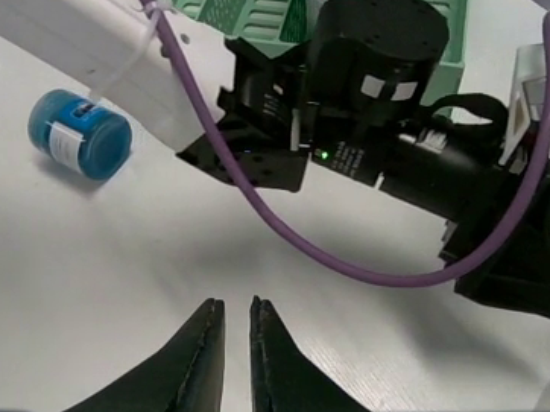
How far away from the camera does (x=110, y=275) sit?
50.9 centimetres

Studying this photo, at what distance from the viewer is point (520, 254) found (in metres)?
0.36

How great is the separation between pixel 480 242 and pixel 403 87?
0.11 m

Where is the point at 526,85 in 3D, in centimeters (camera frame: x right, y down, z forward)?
(13.4, -6.3, 32.3)

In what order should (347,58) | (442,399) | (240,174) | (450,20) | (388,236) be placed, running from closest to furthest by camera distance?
(347,58) < (240,174) < (442,399) < (388,236) < (450,20)

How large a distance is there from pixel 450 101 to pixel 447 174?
0.05m

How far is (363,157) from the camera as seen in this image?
0.38 meters

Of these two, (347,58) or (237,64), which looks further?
(237,64)

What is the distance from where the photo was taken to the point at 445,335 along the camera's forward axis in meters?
0.46

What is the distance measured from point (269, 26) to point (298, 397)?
628mm

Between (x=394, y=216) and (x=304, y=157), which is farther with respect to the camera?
(x=394, y=216)

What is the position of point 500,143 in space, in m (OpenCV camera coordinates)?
(0.134, -0.037, 0.360)

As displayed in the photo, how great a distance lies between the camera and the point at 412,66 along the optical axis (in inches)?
12.50

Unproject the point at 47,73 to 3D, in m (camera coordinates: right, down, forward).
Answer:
(-0.251, -0.145, 0.662)

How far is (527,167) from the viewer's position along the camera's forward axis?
0.31 m

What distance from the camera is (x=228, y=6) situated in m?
0.66

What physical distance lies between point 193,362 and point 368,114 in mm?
273

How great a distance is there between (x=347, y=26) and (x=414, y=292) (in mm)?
245

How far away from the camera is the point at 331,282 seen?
1.626ft

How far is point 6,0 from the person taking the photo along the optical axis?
291mm

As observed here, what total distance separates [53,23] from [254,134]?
0.13 m

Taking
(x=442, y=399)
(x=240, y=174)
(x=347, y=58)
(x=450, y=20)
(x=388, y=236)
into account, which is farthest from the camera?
(x=450, y=20)

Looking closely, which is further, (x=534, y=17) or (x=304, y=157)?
(x=534, y=17)
